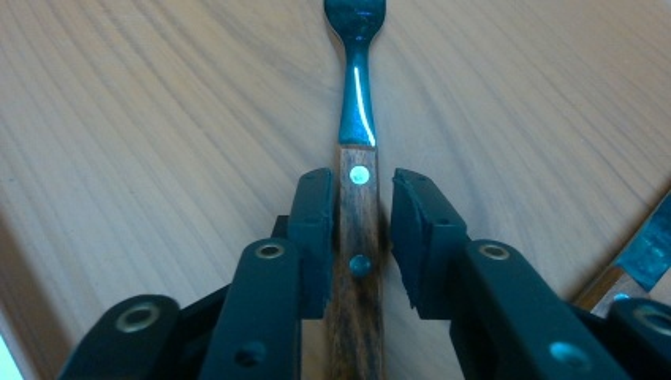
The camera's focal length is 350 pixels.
The depth gap between pixel x=285, y=301 and the farther pixel x=586, y=263 is 2 in.
The depth gap between pixel x=326, y=186 and the farther pixel x=122, y=159 is 1 in.
Along the camera's viewing axis, pixel x=141, y=86 is 5 in out.
In this photo, of pixel x=603, y=30 and pixel x=72, y=328, the more distant one is pixel x=603, y=30.
The segment joining pixel x=603, y=30 and pixel x=285, y=301 has a length of 6 in.
